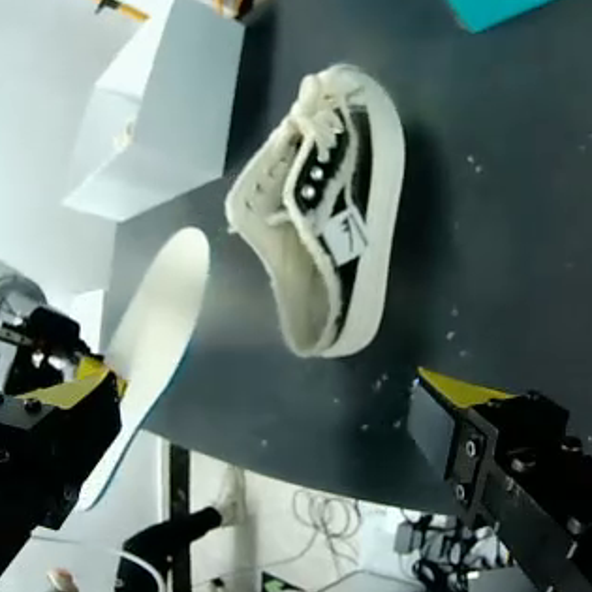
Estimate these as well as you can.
the shoe seen at x=324, y=207 est. width ... 141 millimeters
